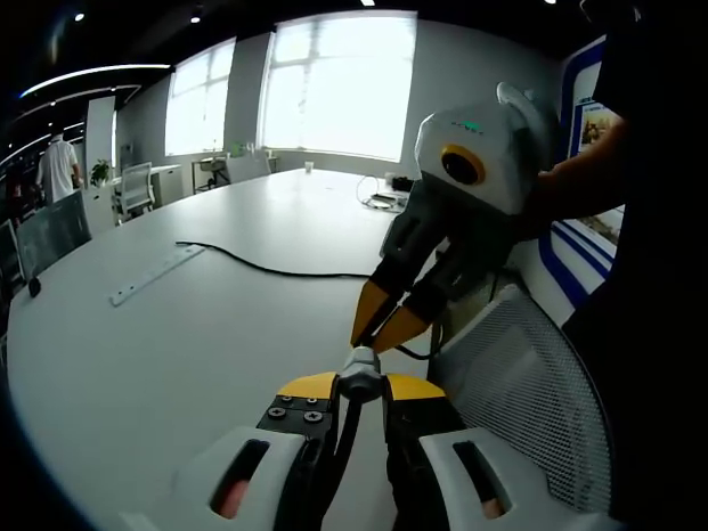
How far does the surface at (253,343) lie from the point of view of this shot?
32.1cm

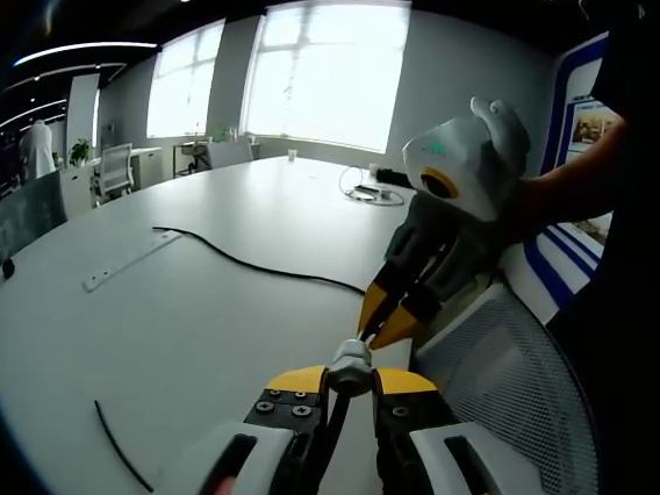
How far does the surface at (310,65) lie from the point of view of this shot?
217.3cm

